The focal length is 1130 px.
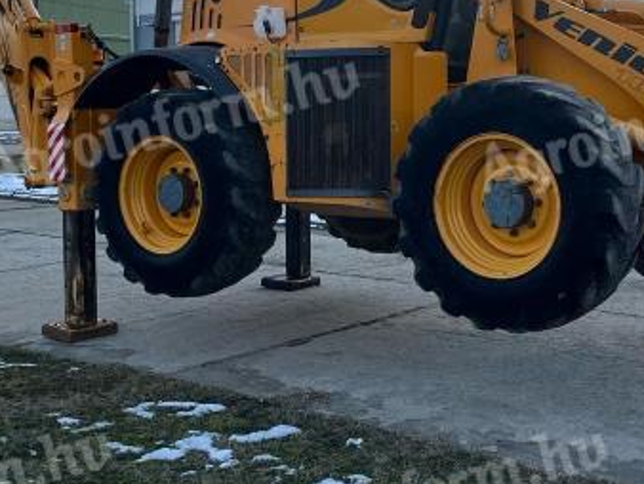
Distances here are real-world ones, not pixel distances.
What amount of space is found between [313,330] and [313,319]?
1.12ft

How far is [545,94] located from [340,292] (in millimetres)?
4153

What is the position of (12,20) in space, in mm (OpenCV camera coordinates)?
(-1972, -1425, 7313)

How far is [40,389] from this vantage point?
6.06 meters

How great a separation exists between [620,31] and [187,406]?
2.72 m

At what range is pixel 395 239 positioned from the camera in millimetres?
6512

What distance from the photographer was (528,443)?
4952 millimetres

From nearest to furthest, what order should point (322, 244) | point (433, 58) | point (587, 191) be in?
1. point (587, 191)
2. point (433, 58)
3. point (322, 244)

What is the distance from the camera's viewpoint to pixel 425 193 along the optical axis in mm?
4881

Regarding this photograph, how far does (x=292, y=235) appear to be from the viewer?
8.63 m

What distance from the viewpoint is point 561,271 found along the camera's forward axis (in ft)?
14.7

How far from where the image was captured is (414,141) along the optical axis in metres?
4.94

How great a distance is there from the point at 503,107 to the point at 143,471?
2.07 metres

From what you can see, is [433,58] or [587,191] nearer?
[587,191]

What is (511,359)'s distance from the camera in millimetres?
6397

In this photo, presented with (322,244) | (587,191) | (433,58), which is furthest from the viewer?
(322,244)

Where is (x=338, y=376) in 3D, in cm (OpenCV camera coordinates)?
(9, 71, 615)

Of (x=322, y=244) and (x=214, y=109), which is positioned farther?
(x=322, y=244)

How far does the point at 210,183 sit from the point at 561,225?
2.11m

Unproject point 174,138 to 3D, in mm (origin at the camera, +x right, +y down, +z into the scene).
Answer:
(-789, -563, 6142)

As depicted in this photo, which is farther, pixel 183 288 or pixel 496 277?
pixel 183 288

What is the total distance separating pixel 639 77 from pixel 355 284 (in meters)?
4.19

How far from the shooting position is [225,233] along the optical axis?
19.3 ft
